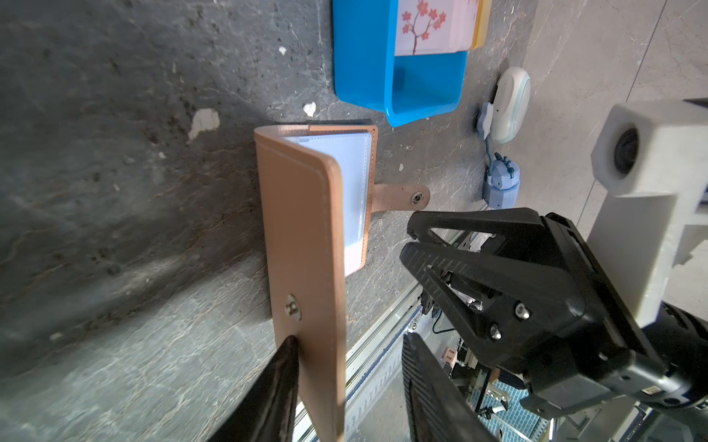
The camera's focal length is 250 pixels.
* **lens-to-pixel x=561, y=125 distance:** 0.52 m
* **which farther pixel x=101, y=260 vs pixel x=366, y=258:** pixel x=366, y=258
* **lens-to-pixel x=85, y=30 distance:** 0.06 m
